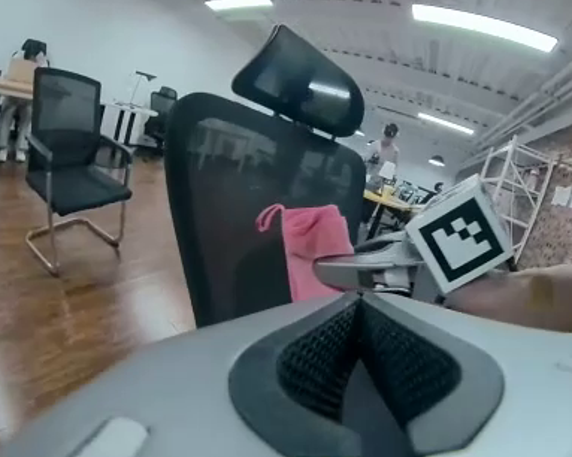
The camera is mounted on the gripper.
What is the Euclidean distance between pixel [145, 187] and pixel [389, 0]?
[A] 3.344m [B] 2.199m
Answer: [A] 3.344m
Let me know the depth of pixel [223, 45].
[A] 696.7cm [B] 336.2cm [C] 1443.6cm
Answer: [B] 336.2cm
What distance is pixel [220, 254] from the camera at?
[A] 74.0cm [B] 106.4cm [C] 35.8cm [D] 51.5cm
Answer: [C] 35.8cm
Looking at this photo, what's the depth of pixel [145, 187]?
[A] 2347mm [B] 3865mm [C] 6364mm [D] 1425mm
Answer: [A] 2347mm
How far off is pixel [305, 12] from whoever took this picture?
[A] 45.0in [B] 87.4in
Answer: [B] 87.4in
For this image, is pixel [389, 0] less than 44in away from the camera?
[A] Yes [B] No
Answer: [B] No
